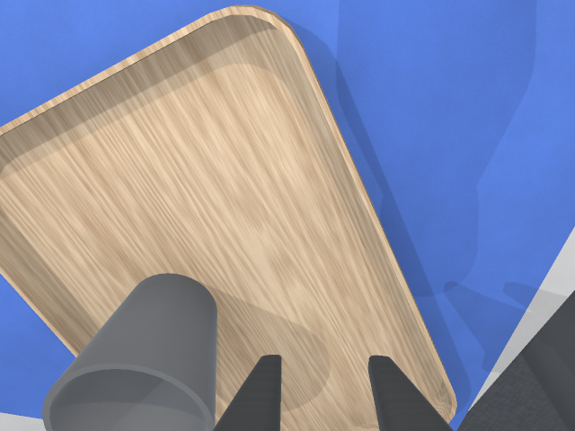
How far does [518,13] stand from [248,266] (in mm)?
176

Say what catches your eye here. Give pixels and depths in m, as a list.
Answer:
- cup (150, 343): 0.193 m
- tray (218, 213): 0.238 m

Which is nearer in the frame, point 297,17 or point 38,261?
point 297,17

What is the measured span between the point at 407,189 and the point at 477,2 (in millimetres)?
89

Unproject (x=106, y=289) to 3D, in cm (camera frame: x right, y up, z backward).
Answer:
(-10.3, -4.2, -26.0)

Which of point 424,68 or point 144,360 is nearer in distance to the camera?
point 144,360

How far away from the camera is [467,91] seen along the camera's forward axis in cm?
21.2

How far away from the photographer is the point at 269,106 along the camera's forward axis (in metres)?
0.213

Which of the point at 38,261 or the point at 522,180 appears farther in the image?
the point at 38,261

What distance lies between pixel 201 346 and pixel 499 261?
166 millimetres

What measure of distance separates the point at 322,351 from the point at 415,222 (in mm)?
99

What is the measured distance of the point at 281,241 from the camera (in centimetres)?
24.5

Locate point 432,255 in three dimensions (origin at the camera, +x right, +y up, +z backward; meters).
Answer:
(0.080, -0.022, -0.251)

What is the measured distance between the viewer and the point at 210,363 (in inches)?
8.43

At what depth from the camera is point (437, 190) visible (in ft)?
0.768

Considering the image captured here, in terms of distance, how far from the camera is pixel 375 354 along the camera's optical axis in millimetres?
279

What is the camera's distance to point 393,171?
0.230m

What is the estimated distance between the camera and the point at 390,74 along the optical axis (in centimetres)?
20.9
